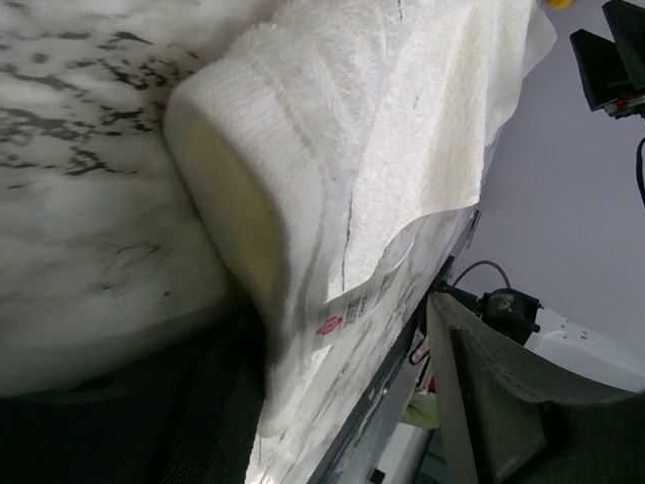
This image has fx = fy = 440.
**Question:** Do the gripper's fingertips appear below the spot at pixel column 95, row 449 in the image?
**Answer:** No.

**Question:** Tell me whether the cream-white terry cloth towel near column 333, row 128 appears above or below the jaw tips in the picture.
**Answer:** Above.

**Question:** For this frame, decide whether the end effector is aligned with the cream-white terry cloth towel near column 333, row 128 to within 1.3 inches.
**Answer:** No.

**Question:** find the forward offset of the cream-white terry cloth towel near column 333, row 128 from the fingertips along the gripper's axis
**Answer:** 0.3 inches.

